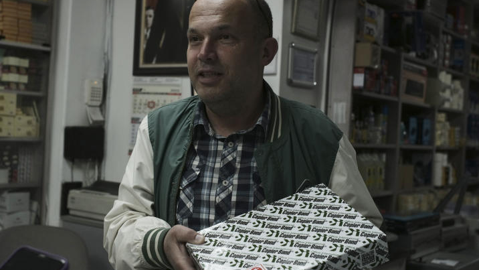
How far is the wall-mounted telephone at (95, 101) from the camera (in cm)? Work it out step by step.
Edges: (93, 79), (94, 123)
Actual span across the view ~ 31.9 cm
Apparent span = sqrt((94 - 93)**2 + (123 - 79)**2) = 44 px
Focal length ~ 550 px
Distance = focal length * actual span / apparent span = 550 * 31.9 / 44 = 398.8 cm
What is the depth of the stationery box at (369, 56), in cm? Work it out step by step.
Edges: (354, 55), (380, 55)
Actual span across the view ~ 16.7 cm
Apparent span = 380 - 354 = 26 px
Distance = focal length * actual span / apparent span = 550 * 16.7 / 26 = 353.3 cm
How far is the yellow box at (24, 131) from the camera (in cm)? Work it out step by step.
Edges: (13, 132), (38, 132)
Actual span across the view ~ 18.1 cm
Apparent span = 38 - 13 = 25 px
Distance = focal length * actual span / apparent span = 550 * 18.1 / 25 = 398.2 cm
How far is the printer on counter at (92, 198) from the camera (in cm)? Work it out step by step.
Edges: (66, 198), (117, 198)
Actual span across the view ~ 33.1 cm
Apparent span = 117 - 66 = 51 px
Distance = focal length * actual span / apparent span = 550 * 33.1 / 51 = 357.0 cm
